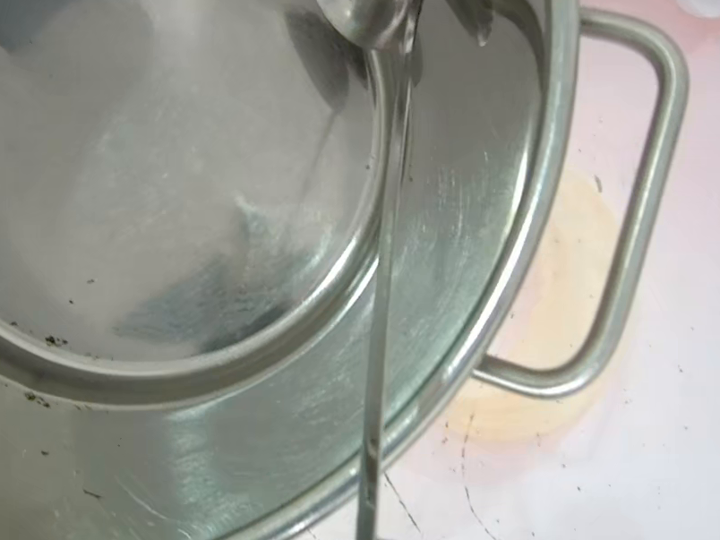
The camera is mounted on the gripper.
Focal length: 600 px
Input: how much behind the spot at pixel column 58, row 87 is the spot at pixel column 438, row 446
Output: 47 millimeters
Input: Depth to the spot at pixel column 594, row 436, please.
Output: 351 millimeters
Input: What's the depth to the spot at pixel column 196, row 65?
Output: 297 millimeters
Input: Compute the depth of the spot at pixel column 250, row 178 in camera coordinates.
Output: 305 millimeters
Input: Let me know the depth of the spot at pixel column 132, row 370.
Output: 298 millimeters
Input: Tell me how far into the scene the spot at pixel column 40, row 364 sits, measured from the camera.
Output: 289 millimeters
